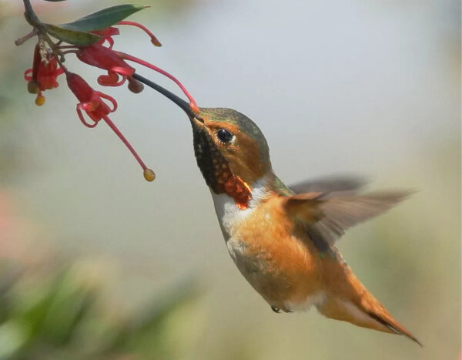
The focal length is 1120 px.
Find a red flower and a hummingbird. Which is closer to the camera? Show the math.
Red flower: pixel (100, 112), depth: about 22.2 cm
Hummingbird: pixel (284, 222), depth: about 25.8 cm
Comparison: 22.2 < 25.8
Closer: red flower
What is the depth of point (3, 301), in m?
0.27
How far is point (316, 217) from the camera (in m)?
0.26
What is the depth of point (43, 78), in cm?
21.3
